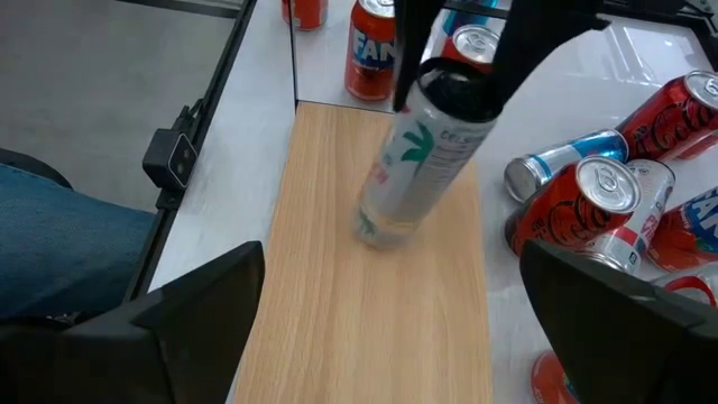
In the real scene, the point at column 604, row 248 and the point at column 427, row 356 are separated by 201 mm, point to point.
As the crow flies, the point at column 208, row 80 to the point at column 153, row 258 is 1431 mm.
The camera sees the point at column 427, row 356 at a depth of 283 mm.
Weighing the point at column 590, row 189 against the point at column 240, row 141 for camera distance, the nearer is the point at column 590, row 189.
